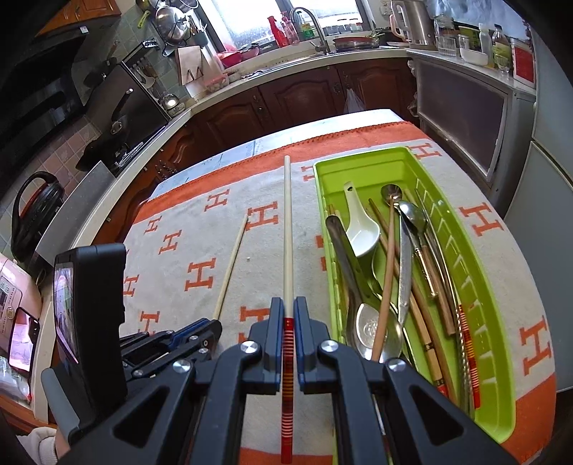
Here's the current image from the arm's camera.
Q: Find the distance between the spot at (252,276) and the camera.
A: Maybe 9 in.
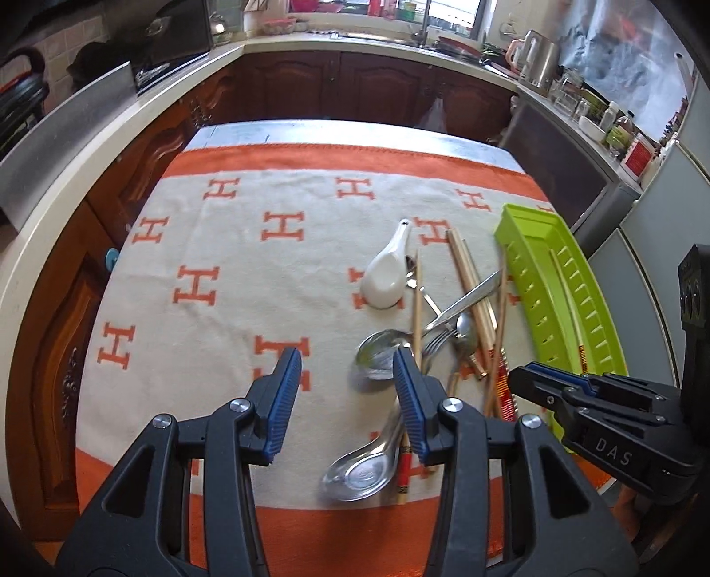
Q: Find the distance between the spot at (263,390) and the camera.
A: Maybe 3 in.
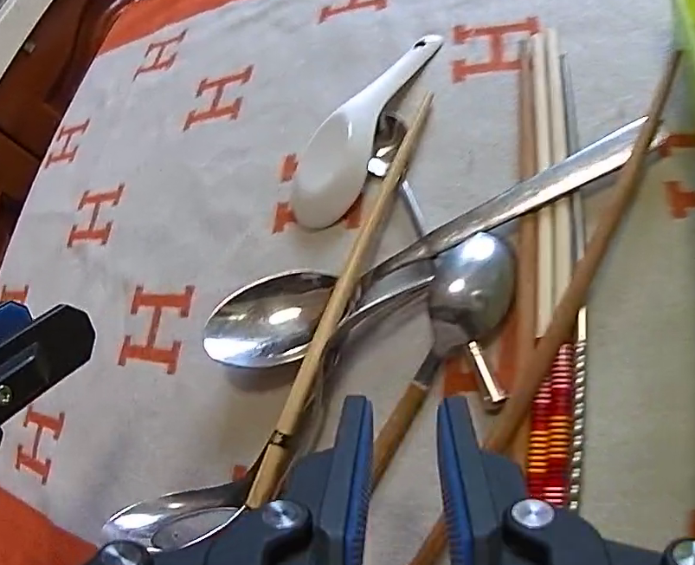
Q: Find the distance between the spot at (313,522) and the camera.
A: Maybe 3 in.
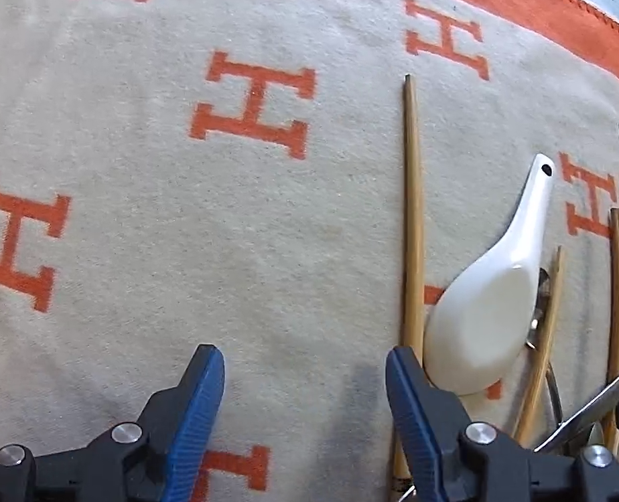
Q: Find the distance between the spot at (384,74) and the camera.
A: Maybe 7 in.
